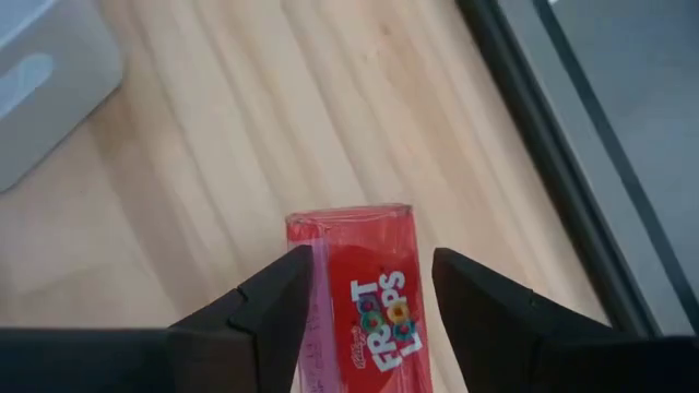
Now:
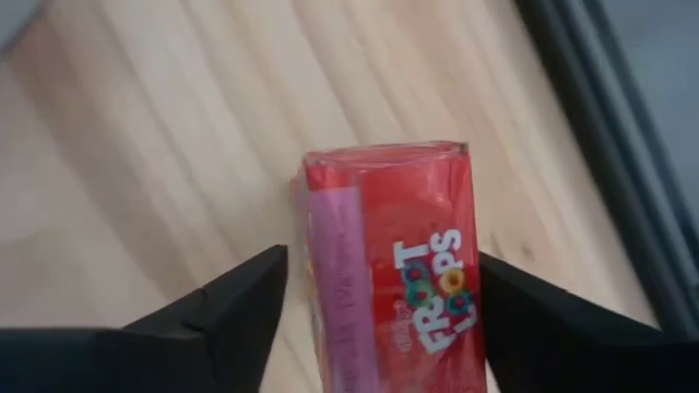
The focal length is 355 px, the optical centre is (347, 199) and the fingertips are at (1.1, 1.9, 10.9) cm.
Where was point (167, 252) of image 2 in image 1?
[191, 280]
